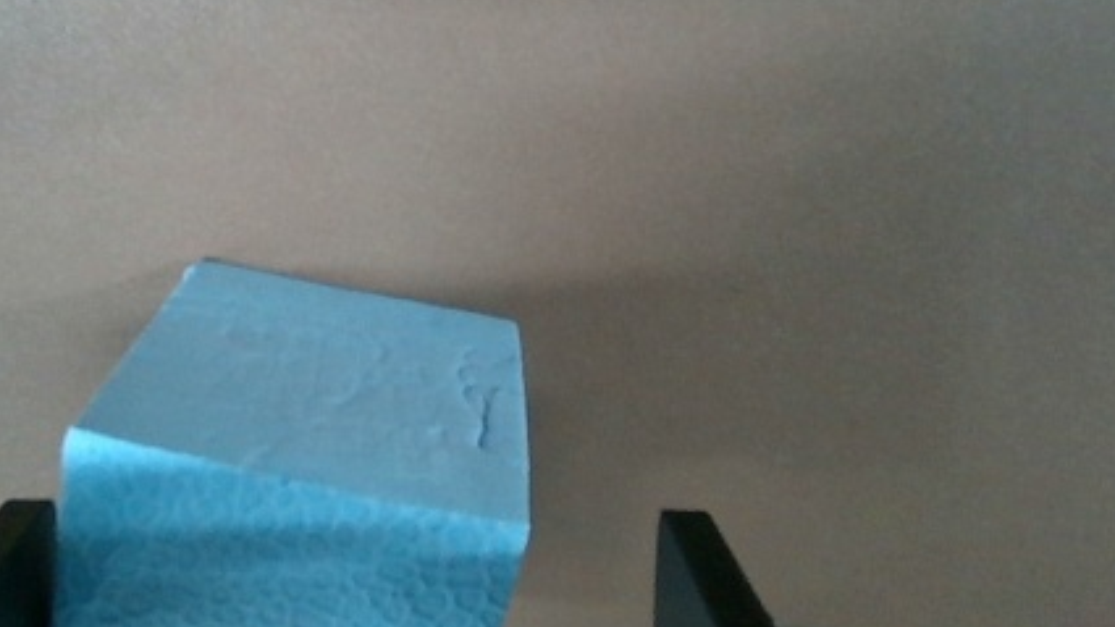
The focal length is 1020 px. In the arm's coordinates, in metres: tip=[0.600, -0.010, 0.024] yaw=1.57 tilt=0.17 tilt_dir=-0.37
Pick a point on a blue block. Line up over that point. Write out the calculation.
Blue block: pixel (297, 581)
Going straight down, the gripper lands at: (358, 568)
Gap right in the picture ≈ -0.005 m
Gap up in the picture ≈ 0.017 m
Picture right, in the arm's axes = (cos(yaw), sin(yaw)) = (cos(1.57), sin(1.57)) = (0.001, 1.000)
Picture up, in the arm's axes = (-sin(yaw), cos(yaw)) = (-1.000, 0.001)
Move = gap right × picture right + gap up × picture up = -0.005 × (0.001, 1.000) + 0.017 × (-1.000, 0.001) = (-0.017, -0.005) m
Goal = tip + move = (0.600, -0.010) + (-0.017, -0.005) = (0.583, -0.015) m
Length of the move = √((-0.017)² + (-0.005)²) = 0.018 m
Lined up to begin with (within 0.02 m)? 0.018 < 0.02, so yes
